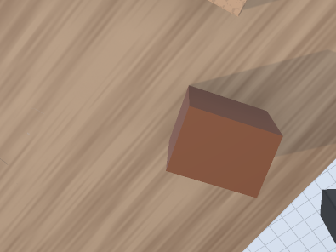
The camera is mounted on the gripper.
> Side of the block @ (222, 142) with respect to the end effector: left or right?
right
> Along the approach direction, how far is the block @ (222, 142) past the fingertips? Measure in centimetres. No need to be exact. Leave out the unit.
9
